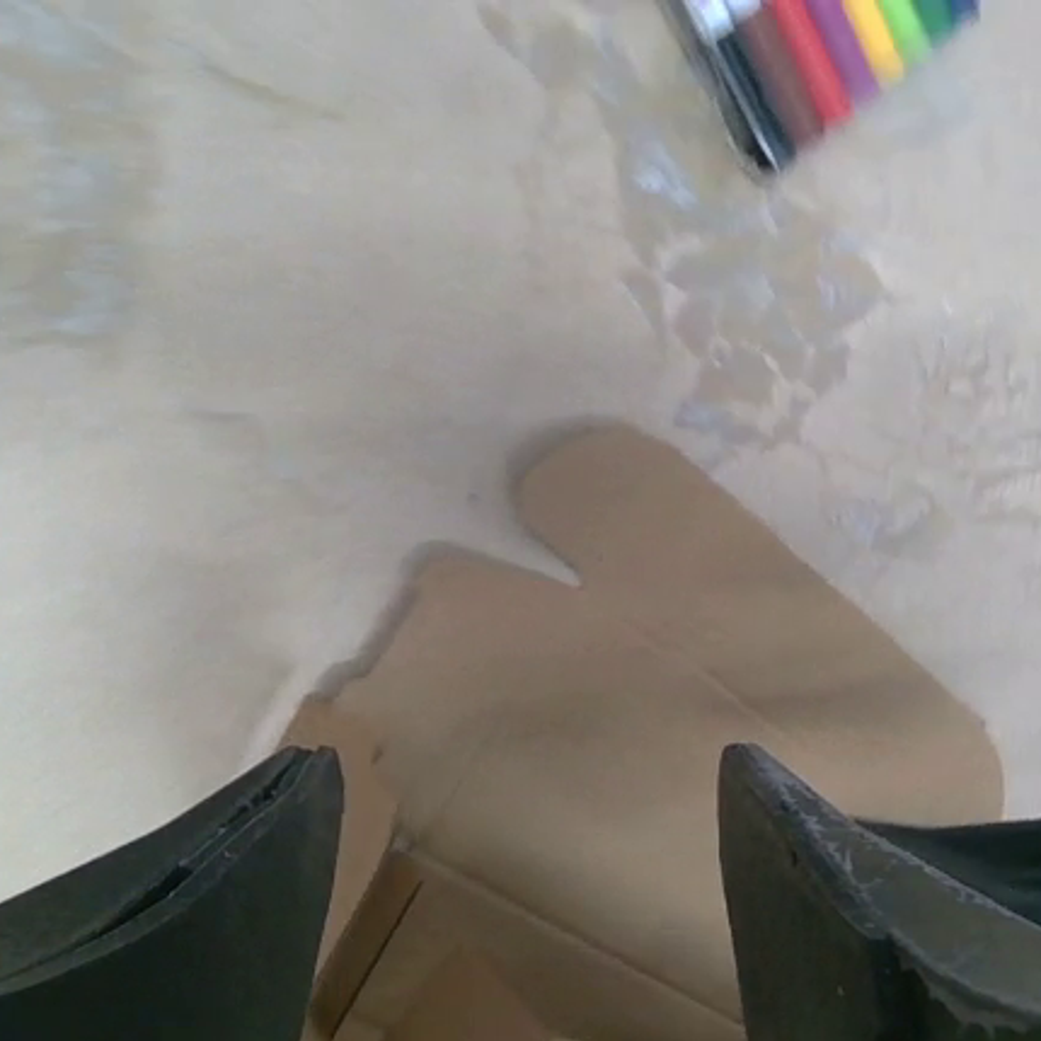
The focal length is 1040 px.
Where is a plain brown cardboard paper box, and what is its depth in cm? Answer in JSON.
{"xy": [553, 700], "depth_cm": 31.1}
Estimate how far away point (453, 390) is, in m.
0.283
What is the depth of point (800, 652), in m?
0.352
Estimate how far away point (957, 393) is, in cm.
36.6
